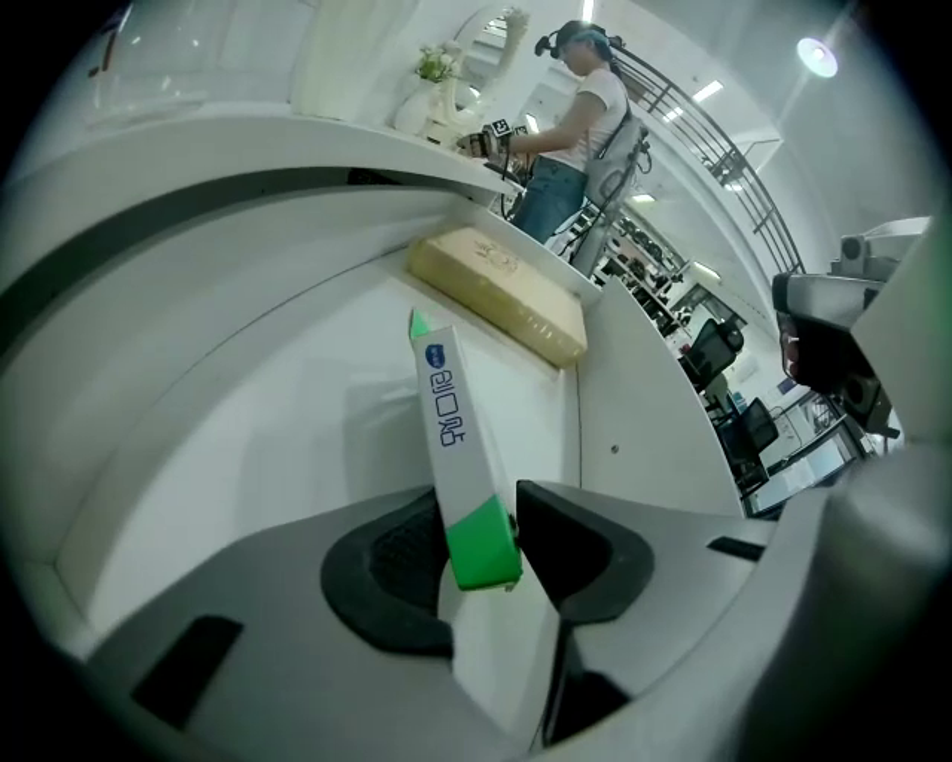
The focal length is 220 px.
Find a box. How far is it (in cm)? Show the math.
Position in the image: (448, 433)
Edges: (430, 457), (484, 444)
Apparent size = √((484 - 430)² + (457 - 444)²) = 56 px
True size ≈ 2.2 cm
Depth = focal length × true size / apparent size = 220 × 2.2 / 56 = 8.6 cm
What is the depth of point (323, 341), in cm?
14.5
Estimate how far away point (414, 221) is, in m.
0.230
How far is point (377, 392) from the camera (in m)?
0.145
